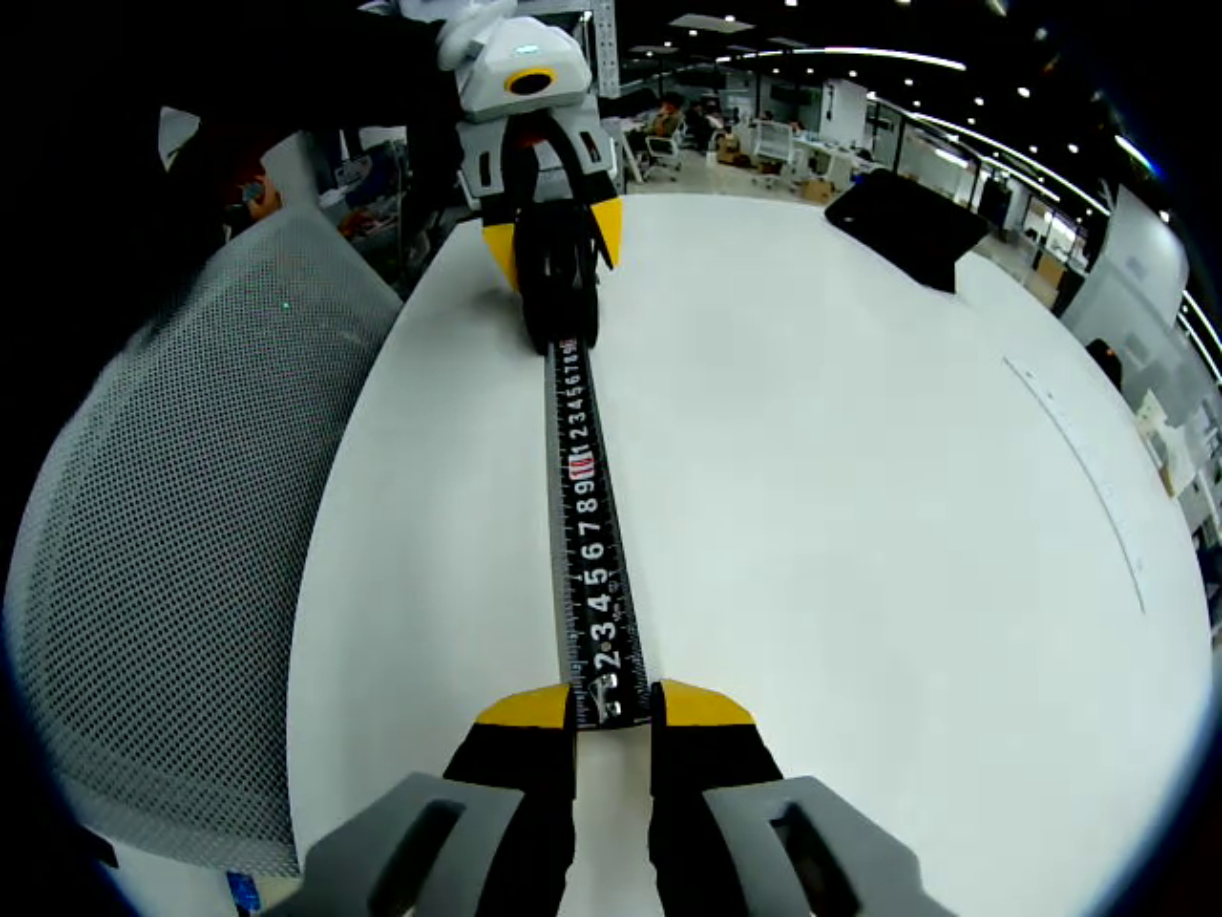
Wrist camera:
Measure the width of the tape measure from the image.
~25 mm
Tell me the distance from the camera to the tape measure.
~116 mm
